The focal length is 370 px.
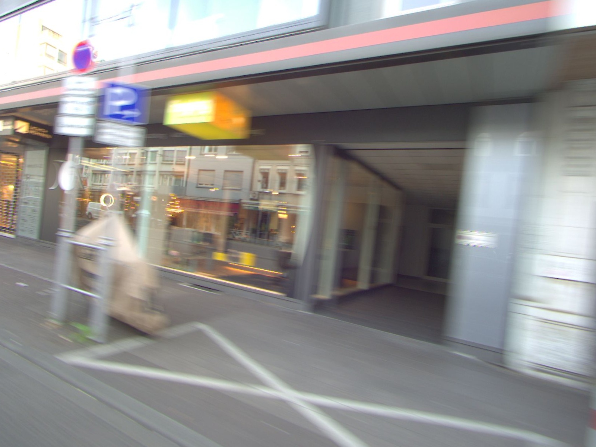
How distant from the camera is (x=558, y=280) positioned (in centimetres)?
488

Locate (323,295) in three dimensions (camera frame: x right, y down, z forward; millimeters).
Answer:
(501, 1381, 7362)

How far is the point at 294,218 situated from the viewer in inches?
521

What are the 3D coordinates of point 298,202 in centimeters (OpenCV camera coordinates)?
(0, -72, 1329)

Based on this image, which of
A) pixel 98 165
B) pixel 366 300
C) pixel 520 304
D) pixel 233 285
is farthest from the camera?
pixel 98 165

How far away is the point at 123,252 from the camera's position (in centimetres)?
432

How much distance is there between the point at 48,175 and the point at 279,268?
25.5ft

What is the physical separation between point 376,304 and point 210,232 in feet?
30.5

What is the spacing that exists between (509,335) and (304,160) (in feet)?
17.8

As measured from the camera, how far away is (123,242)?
176 inches

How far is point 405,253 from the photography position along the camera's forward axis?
15.8 meters

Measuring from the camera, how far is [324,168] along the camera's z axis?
262 inches

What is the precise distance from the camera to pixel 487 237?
206 inches

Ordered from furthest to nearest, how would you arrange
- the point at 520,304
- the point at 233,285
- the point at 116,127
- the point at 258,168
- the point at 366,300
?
the point at 258,168 → the point at 366,300 → the point at 233,285 → the point at 520,304 → the point at 116,127

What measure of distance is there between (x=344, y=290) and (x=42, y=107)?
847 centimetres

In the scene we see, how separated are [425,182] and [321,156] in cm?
439

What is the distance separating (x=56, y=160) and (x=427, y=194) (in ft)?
38.1

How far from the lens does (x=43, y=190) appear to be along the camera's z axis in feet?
35.9

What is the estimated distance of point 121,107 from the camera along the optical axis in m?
4.03

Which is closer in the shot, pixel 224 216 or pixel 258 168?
pixel 258 168

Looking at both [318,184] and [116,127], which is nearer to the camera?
[116,127]

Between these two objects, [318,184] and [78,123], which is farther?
[318,184]

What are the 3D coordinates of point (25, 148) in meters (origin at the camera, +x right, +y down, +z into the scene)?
(-8.94, -2.38, 11.63)
